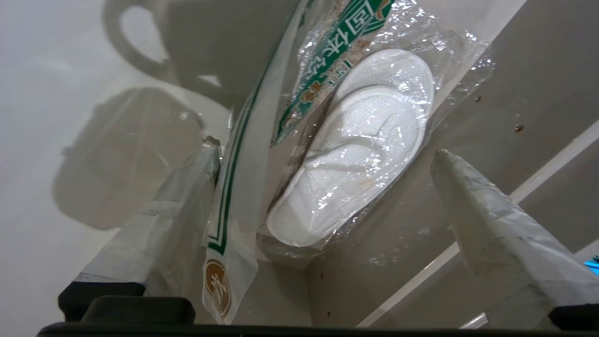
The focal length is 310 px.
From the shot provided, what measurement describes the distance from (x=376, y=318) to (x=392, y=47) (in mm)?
300

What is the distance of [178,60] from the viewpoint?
0.928 ft

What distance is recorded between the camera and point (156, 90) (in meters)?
0.296

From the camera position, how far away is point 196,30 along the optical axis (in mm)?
268

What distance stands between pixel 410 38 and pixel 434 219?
0.186 m

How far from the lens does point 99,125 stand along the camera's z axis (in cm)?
30.2

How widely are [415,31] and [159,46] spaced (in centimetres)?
23.4

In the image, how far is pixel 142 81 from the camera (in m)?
0.288

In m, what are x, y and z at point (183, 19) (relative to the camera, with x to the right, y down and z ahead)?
(-0.099, -0.131, 0.260)

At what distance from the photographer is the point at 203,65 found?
11.46 inches

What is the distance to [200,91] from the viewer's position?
30.5 cm

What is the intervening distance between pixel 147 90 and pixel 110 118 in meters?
0.048

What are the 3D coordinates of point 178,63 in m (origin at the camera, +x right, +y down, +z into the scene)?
(-0.112, -0.102, 0.285)

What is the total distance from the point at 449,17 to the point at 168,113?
0.288 m

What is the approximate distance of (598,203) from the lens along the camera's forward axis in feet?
0.691

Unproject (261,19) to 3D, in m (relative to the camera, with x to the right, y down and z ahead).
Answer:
(-0.033, -0.137, 0.271)

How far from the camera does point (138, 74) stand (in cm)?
28.2

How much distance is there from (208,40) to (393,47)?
172mm
